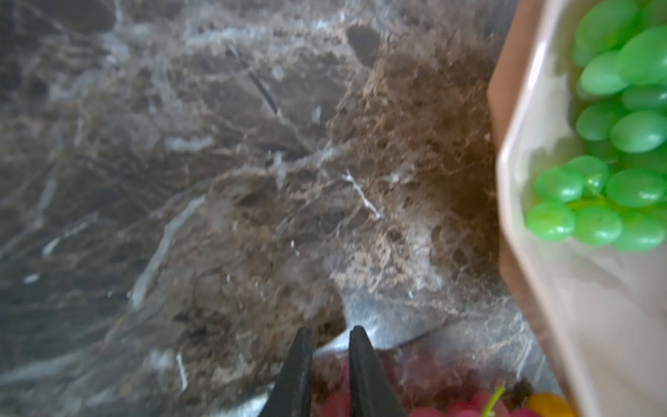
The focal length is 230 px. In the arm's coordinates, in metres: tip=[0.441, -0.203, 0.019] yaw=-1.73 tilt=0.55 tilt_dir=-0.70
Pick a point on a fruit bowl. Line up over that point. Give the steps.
Fruit bowl: pixel (589, 294)
Spot straight below the gripper: (323, 334)
Error right in the picture: about 0.149 m
Error up in the picture: about 0.006 m
Picture right, in the arm's axes = (cos(yaw), sin(yaw)) = (cos(-1.73), sin(-1.73)) = (-0.159, -0.987)
Picture up, in the arm's axes = (-sin(yaw), cos(yaw)) = (0.987, -0.159)
Move = error right * picture right + error up * picture up = 0.149 * (-0.159, -0.987) + 0.006 * (0.987, -0.159) = (-0.018, -0.148) m
Target = tip + move = (0.441, -0.203) + (-0.018, -0.148) = (0.423, -0.351) m
Distance to move = sqrt((-0.018)^2 + (-0.148)^2) = 0.149 m
Already lined up (within 0.02 m)? 0.149 >= 0.02, so no
